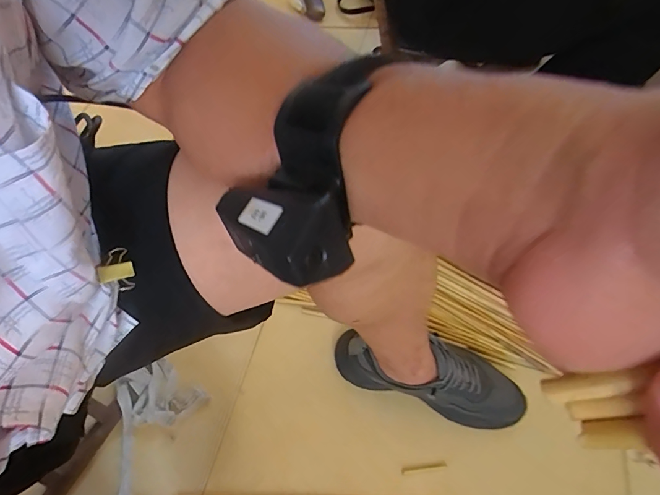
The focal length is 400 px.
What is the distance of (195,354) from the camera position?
640 mm

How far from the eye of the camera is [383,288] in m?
0.362

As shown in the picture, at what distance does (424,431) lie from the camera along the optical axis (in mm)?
640

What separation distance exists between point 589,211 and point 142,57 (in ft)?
0.735

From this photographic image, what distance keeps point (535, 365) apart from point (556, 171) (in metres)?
0.685

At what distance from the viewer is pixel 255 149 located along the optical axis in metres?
0.198

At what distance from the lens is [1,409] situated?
22.0 cm

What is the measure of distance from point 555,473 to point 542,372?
14.7cm

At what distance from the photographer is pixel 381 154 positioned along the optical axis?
15.9cm

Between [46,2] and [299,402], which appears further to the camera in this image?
[299,402]

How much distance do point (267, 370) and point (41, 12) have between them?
0.575 meters

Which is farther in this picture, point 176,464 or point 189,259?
point 176,464

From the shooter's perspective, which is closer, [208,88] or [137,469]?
[208,88]

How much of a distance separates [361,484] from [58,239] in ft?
1.838

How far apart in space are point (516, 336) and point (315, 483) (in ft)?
1.377

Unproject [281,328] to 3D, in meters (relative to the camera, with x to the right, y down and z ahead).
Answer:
(-0.088, 0.142, 0.694)

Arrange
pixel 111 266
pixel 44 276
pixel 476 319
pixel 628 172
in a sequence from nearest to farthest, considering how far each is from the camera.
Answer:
pixel 628 172 → pixel 44 276 → pixel 111 266 → pixel 476 319

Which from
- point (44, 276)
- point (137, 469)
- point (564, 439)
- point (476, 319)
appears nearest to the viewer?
point (44, 276)

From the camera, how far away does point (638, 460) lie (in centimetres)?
65.7

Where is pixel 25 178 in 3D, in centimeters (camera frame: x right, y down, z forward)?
(-14.3, -3.2, 17.5)

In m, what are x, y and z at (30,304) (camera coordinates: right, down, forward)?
(-0.180, 0.034, 0.224)

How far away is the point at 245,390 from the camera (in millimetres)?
642

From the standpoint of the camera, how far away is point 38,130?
0.596ft
